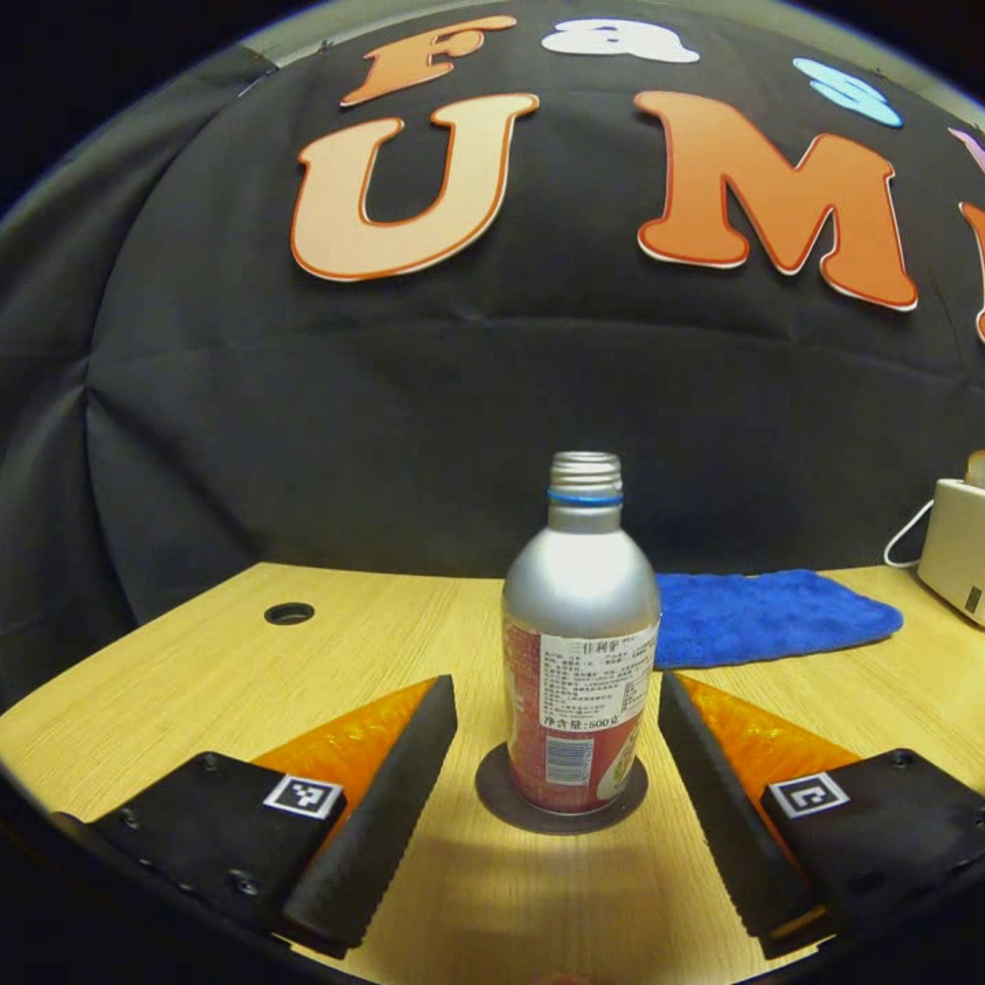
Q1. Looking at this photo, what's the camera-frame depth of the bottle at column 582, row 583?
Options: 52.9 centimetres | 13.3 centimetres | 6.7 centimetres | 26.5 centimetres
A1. 13.3 centimetres

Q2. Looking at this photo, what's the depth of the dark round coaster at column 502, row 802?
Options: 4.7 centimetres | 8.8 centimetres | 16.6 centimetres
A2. 16.6 centimetres

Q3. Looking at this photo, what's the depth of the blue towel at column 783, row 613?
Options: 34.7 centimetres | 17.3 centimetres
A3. 34.7 centimetres

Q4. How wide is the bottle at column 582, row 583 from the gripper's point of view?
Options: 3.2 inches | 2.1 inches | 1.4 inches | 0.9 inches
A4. 2.1 inches

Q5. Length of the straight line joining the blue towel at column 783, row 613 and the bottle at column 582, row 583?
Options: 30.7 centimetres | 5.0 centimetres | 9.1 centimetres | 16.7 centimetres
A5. 30.7 centimetres

